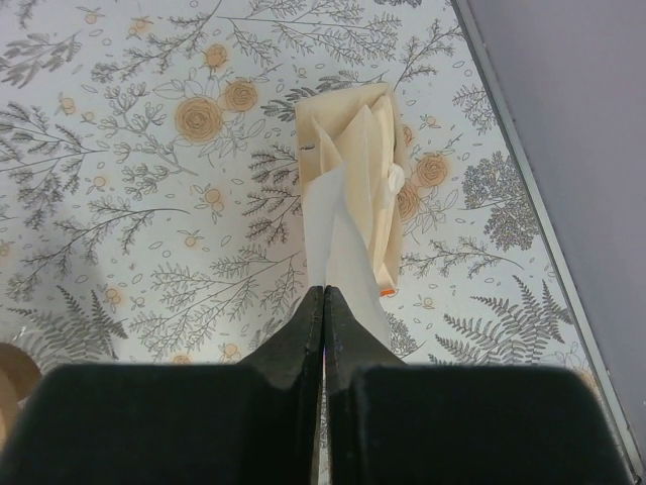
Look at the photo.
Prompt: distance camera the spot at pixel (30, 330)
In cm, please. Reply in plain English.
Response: Relative to the camera, the spot at pixel (30, 330) sits at a depth of 32 centimetres.

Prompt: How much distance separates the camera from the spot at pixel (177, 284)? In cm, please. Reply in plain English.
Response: In camera coordinates, the spot at pixel (177, 284) has a depth of 33 centimetres.

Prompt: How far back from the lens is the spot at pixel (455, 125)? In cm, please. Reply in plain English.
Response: The spot at pixel (455, 125) lies at roughly 35 centimetres from the camera.

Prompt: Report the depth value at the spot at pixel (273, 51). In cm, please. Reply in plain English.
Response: From where the picture was taken, the spot at pixel (273, 51) is about 34 centimetres away.

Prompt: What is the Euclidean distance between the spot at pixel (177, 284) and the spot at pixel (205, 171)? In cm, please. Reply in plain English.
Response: The real-world distance between the spot at pixel (177, 284) and the spot at pixel (205, 171) is approximately 10 centimetres.

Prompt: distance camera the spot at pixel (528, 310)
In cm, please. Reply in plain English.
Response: Looking through the camera, the spot at pixel (528, 310) is about 35 centimetres away.

